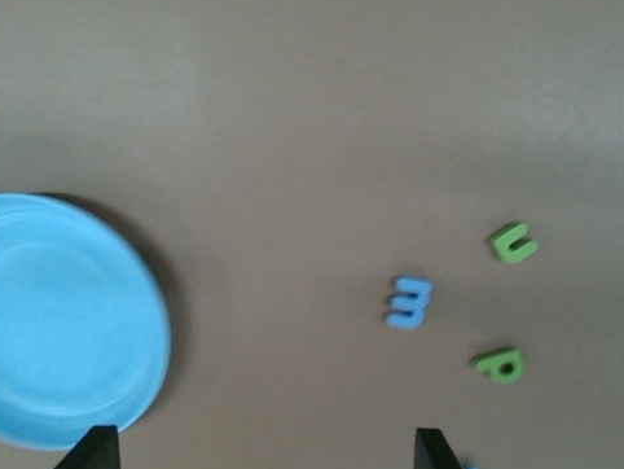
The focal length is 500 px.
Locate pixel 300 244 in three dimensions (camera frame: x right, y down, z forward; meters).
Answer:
(-0.008, 0.007, 0.359)

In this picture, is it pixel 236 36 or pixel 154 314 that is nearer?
pixel 236 36

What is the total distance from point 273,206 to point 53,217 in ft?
0.513

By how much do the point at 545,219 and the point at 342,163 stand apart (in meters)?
0.146

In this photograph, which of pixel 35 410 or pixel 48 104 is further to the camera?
pixel 35 410

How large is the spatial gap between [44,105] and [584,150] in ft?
1.204

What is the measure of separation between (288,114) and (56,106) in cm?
16.0

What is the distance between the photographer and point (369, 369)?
14.89 inches

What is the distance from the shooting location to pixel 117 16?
33.1 centimetres

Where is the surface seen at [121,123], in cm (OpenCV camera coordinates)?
(-13.1, -7.6, 34.5)

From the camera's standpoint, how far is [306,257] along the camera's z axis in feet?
1.186

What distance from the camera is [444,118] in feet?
1.114

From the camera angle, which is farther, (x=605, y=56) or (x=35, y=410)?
(x=35, y=410)

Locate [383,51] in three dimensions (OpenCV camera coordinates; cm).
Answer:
(4.6, -11.8, 33.2)

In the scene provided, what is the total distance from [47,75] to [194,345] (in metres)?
0.215

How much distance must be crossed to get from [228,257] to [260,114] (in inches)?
4.03

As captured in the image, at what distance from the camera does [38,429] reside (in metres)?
0.377

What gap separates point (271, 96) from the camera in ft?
1.113

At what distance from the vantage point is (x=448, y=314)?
368 mm

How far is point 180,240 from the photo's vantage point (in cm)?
36.1

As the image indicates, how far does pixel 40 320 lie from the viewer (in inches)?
14.67
